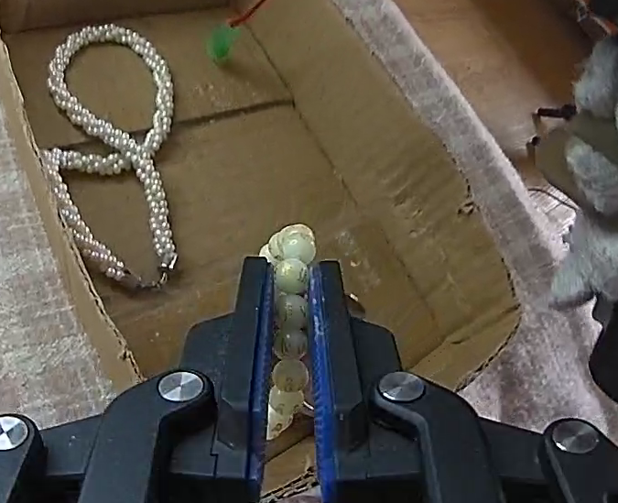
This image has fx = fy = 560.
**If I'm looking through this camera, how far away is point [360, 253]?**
11.3 inches.

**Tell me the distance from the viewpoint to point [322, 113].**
12.1 inches.

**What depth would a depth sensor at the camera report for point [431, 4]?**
43.9 inches.

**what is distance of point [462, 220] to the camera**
10.5 inches.

